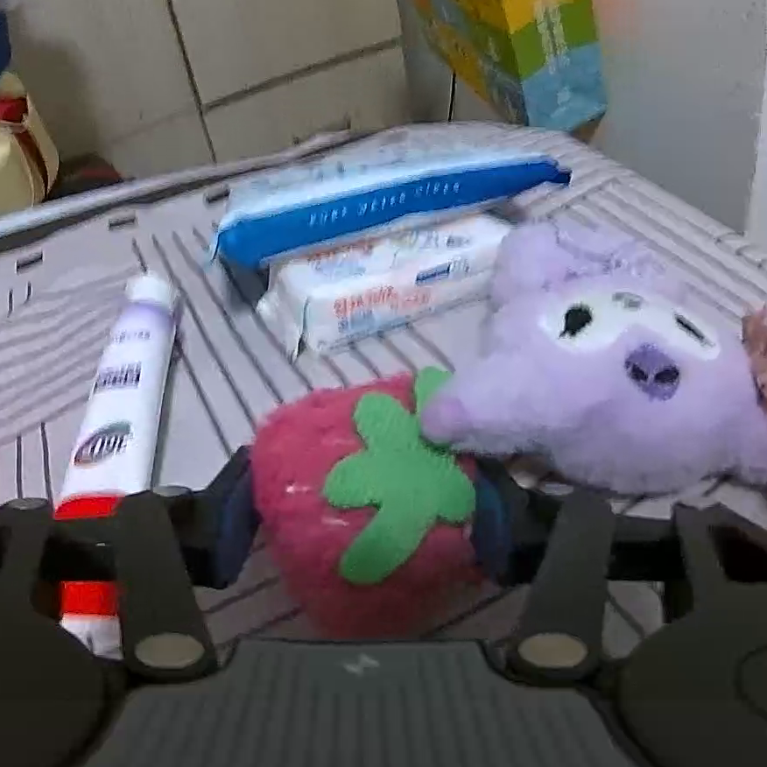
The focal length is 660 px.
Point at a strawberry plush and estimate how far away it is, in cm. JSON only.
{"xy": [366, 510], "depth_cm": 12.3}
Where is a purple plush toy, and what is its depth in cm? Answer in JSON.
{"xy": [604, 375], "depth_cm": 14.1}
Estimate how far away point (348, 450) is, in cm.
13.2
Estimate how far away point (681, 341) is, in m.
0.149
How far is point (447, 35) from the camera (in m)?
0.696
